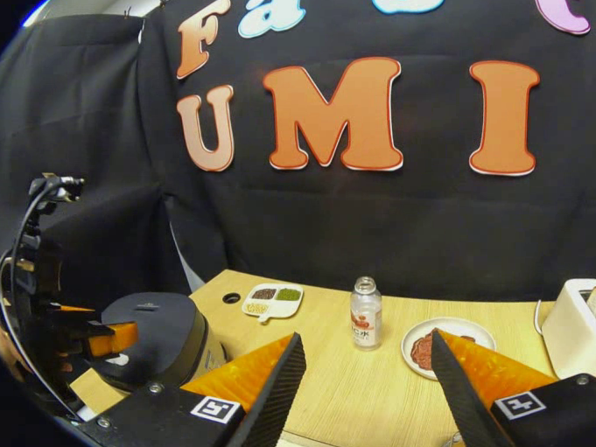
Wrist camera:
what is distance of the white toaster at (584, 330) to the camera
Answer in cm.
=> About 23.8 cm from the camera.
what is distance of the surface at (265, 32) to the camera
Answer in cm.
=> About 61.8 cm from the camera.
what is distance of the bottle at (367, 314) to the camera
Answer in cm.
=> About 48.2 cm from the camera.
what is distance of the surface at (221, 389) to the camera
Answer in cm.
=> About 9.4 cm from the camera.
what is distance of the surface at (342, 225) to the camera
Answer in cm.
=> About 74.3 cm from the camera.
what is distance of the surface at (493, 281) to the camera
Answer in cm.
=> About 59.7 cm from the camera.
